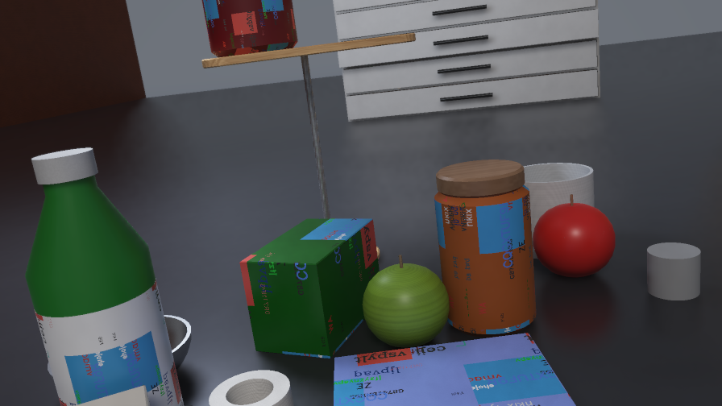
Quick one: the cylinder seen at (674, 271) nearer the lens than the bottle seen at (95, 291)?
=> No.
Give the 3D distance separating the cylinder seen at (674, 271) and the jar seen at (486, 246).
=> 17 centimetres.
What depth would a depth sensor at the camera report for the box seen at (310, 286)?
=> 47 centimetres.
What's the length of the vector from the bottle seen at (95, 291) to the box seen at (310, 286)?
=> 18 centimetres.
